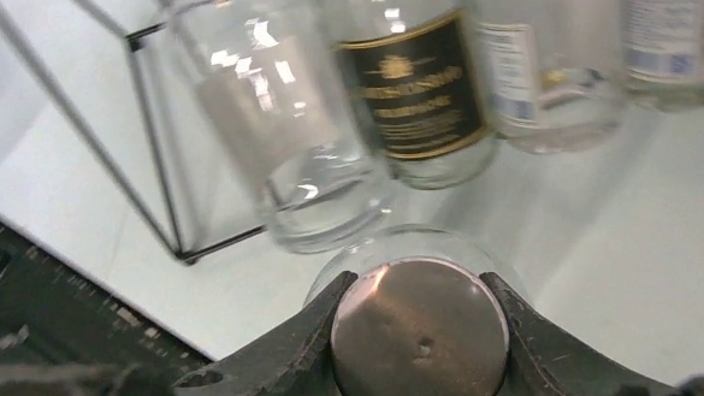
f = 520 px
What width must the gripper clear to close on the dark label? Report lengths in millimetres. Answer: 66 millimetres.
